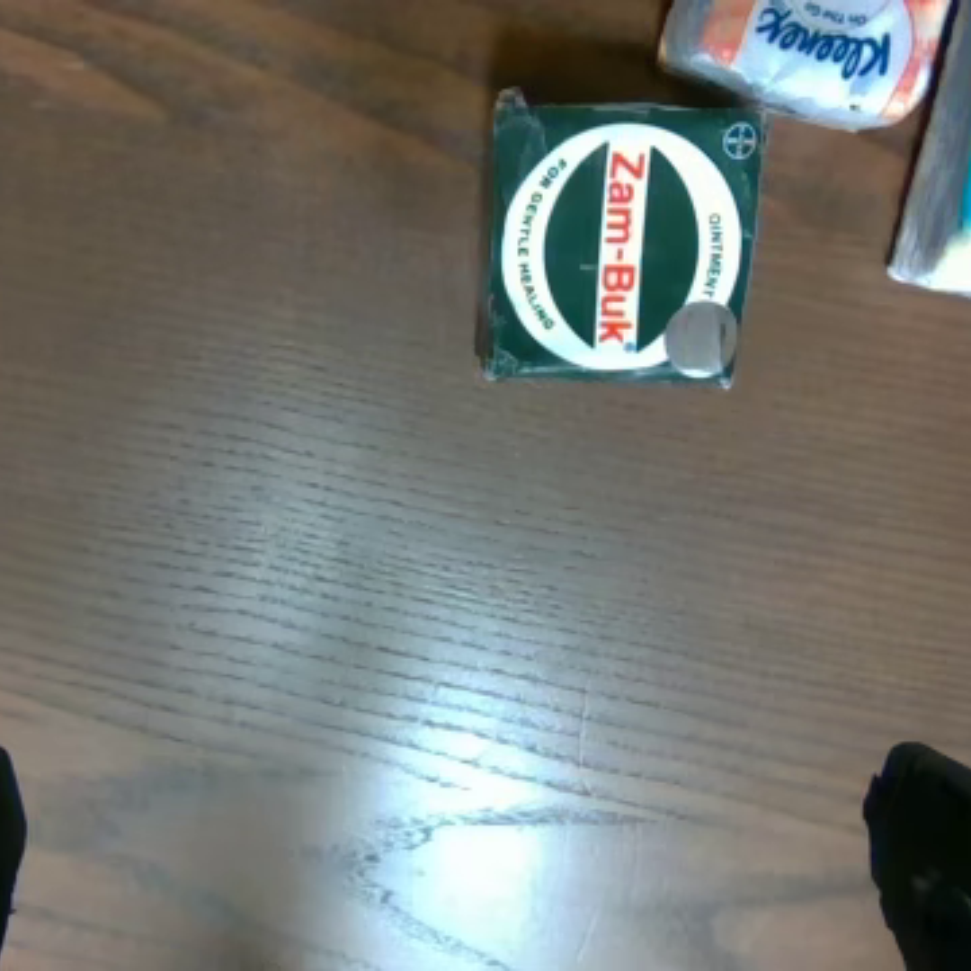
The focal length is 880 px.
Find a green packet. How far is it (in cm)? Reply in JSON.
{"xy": [624, 225], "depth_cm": 20.0}
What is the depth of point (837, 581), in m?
0.248
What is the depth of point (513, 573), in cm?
25.0
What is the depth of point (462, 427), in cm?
23.8
